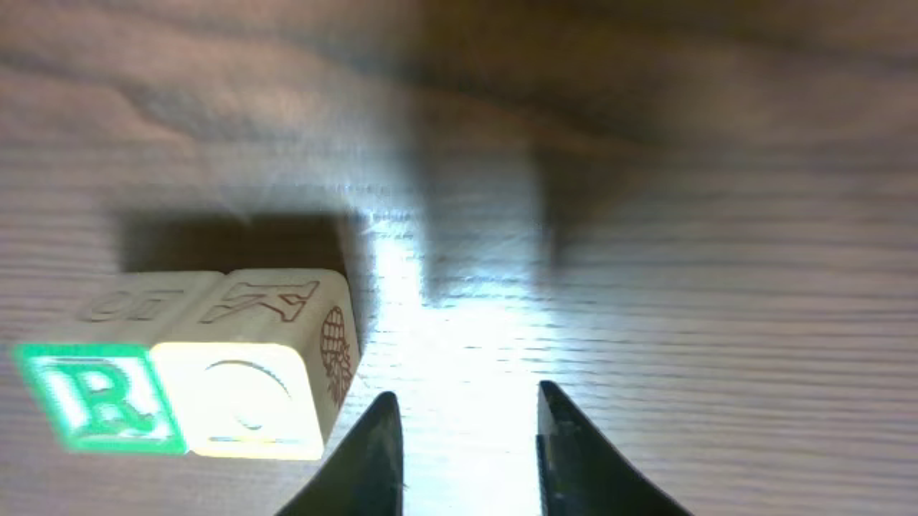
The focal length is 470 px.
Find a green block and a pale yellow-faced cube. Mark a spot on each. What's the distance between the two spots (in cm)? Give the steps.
Green block: at (93, 380), depth ≈ 9.4 cm
Pale yellow-faced cube: at (256, 359), depth ≈ 8.8 cm
Gap in the image plane ≈ 3.6 cm
Depth gap = 9.4 − 8.8 = 0.6 cm
Distance = √(gap in the image plane² + depth gap²) = √(3.6² + 0.6²) = 3.6 cm
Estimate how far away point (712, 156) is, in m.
0.094
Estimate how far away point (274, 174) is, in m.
0.103
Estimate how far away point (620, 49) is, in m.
0.087
